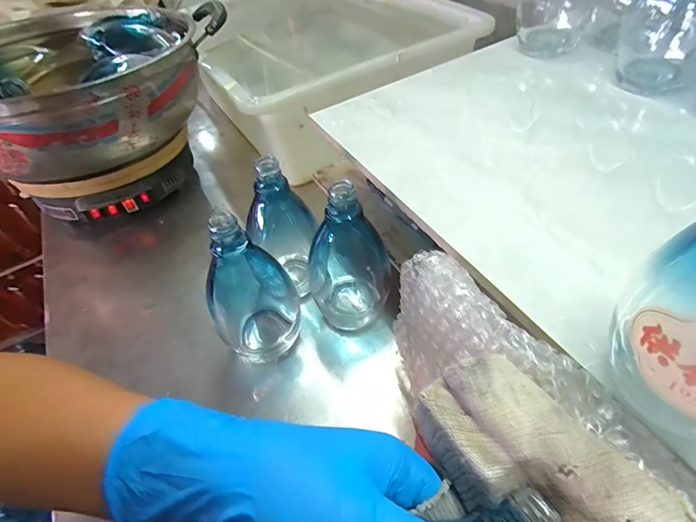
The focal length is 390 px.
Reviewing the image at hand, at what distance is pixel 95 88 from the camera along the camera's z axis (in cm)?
38.2

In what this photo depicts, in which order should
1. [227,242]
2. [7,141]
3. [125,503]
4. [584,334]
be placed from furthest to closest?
[7,141] → [227,242] → [584,334] → [125,503]

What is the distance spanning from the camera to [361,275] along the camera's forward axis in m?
0.418

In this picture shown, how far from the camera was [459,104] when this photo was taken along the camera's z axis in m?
0.395

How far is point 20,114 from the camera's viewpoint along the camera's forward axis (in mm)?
368

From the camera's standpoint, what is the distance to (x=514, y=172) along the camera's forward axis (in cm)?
31.0

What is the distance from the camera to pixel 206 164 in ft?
2.041

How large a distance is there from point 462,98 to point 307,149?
21.9 cm

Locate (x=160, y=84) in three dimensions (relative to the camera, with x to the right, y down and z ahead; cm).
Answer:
(-20.9, -19.7, 44.0)

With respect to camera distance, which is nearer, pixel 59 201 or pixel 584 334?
pixel 584 334

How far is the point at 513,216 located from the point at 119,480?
27.0 cm

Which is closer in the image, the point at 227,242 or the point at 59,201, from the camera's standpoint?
the point at 227,242

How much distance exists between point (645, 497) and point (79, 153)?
51.7cm

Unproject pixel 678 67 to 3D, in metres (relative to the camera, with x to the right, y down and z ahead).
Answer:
(0.311, -0.182, 0.371)

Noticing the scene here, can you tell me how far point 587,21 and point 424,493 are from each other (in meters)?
0.507

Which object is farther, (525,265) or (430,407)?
(525,265)

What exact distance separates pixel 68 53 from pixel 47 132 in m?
0.271

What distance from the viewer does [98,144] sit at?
413 millimetres

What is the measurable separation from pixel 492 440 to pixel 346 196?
18.9cm

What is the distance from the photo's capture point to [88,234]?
52.6 centimetres

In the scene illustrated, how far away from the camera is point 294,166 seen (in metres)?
0.552

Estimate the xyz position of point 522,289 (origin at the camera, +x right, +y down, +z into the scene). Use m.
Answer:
(0.106, 0.017, 0.241)

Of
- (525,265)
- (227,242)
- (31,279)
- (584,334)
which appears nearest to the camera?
(584,334)
